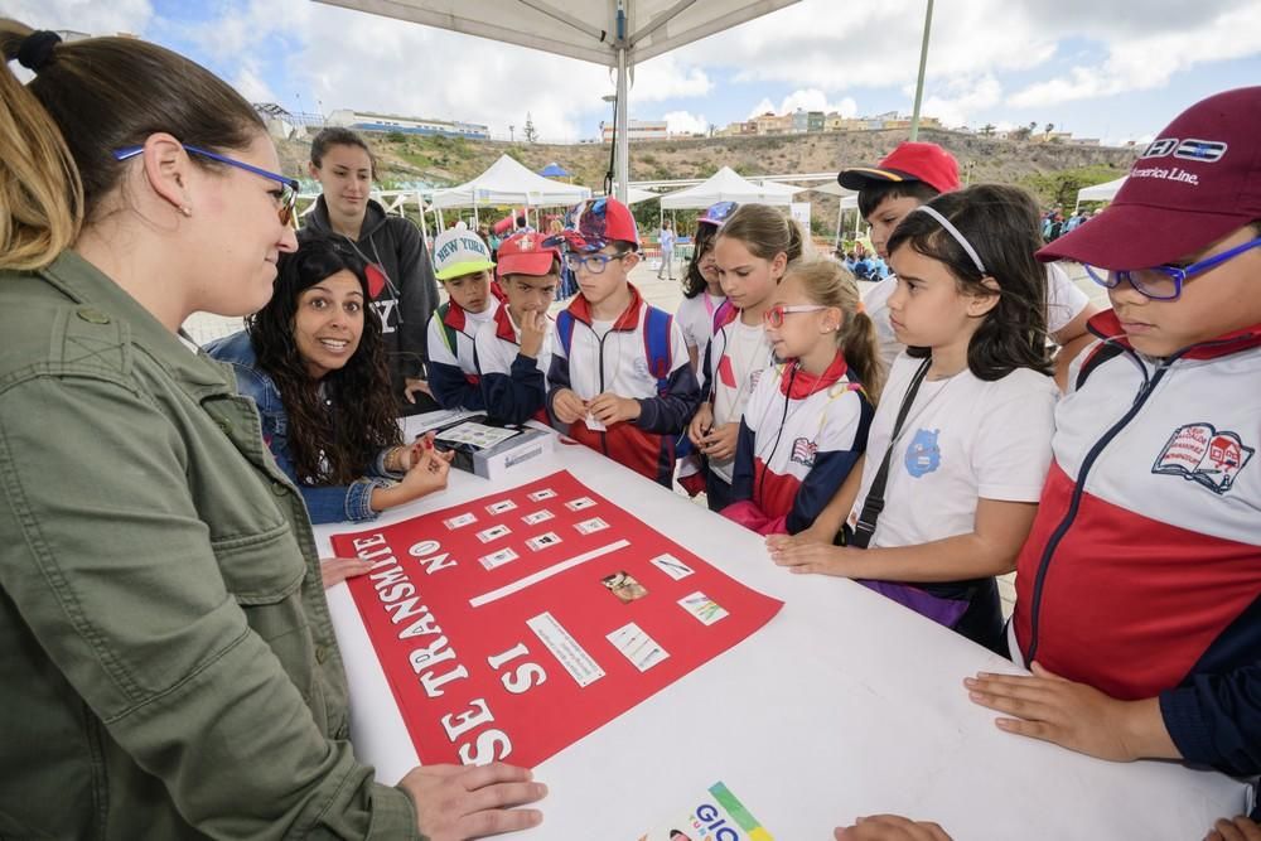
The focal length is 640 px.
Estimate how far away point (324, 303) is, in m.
0.990
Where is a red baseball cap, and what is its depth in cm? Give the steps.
Position in the image: (907, 168)
Edges: (836, 175), (957, 164)
Span in pixels = sqrt((957 - 836)**2 + (175 - 164)**2) = 121 px
Actual span ~ 23.0 cm
Distance from the camera = focal length * actual span / span in pixels = 640 * 23.0 / 121 = 121.7 cm
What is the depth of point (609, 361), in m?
1.316
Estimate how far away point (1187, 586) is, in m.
0.615
